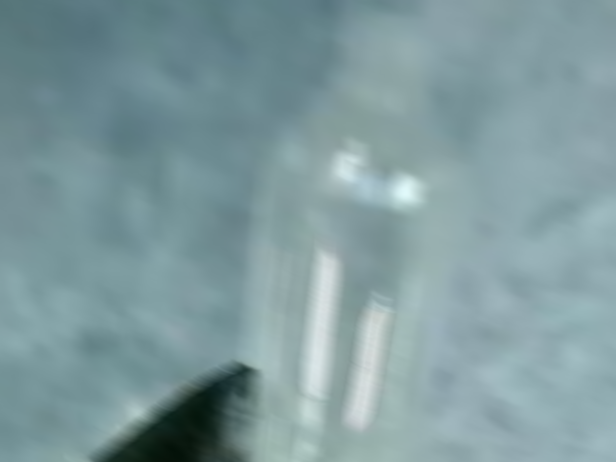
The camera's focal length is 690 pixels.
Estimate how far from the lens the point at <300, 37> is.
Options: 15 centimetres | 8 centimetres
15 centimetres
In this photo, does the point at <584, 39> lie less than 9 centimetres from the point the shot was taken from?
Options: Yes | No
No
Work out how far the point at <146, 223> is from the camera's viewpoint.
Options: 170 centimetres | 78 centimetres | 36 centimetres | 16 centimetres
16 centimetres
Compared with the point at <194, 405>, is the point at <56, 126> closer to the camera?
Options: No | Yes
No
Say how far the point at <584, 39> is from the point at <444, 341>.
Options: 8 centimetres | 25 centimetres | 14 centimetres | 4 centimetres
8 centimetres
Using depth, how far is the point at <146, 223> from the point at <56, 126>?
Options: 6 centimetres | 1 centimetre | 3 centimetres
3 centimetres
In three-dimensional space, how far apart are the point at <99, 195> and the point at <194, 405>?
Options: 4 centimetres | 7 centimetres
7 centimetres
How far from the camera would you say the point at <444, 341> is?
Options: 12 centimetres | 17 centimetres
17 centimetres
